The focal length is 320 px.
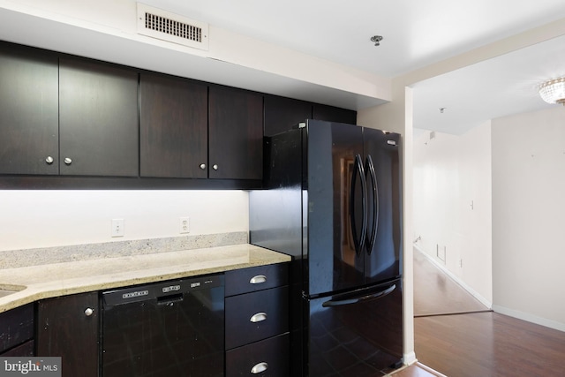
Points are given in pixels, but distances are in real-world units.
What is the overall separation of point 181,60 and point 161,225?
1.13m

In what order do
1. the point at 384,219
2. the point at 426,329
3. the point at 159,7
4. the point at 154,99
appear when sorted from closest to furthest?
the point at 159,7
the point at 154,99
the point at 384,219
the point at 426,329

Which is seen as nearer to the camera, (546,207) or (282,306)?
(282,306)

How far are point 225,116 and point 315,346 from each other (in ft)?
5.41

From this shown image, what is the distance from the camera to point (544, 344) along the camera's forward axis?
286cm

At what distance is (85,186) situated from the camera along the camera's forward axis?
1811 millimetres

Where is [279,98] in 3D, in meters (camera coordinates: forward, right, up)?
(2.50, -0.02, 0.71)

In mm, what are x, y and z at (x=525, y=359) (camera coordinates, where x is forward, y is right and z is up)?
(2604, 1995, -1405)

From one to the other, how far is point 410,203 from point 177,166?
6.06 feet

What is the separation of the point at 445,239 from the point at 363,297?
12.3 ft

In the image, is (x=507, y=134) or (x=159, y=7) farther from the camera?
(x=507, y=134)

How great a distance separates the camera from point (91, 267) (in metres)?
1.84

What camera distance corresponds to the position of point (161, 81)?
6.61 ft

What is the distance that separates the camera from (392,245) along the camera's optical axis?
2.43 metres

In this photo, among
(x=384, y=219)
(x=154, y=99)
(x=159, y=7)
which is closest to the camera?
(x=159, y=7)

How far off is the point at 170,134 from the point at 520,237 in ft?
12.4

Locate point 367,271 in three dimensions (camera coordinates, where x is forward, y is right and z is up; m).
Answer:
(2.25, 0.60, -0.59)

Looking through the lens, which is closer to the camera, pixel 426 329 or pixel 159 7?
pixel 159 7

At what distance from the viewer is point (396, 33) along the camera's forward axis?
194 cm

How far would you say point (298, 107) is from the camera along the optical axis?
260 centimetres

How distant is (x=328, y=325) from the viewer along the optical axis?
205 cm

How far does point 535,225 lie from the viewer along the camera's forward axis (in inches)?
133

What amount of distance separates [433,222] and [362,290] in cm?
417
